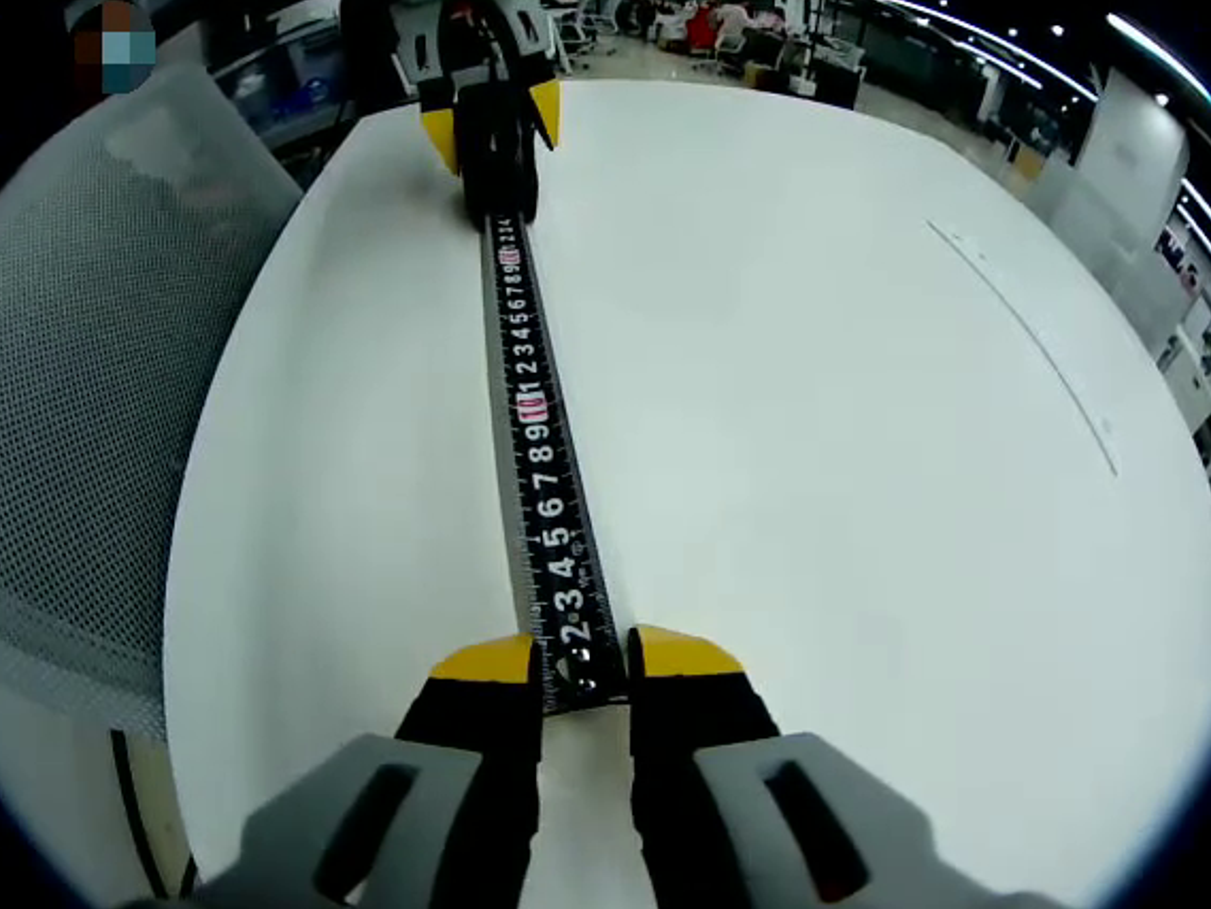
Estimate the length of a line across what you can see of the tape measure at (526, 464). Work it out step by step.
Physical span ≈ 2.7 cm
Opposite edges: (498, 471), (572, 454)
Span in pixels = √((572 − 498)² + (471 − 454)²) = 76 px
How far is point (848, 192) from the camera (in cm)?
33.1
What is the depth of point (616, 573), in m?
0.142
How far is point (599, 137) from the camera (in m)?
0.365
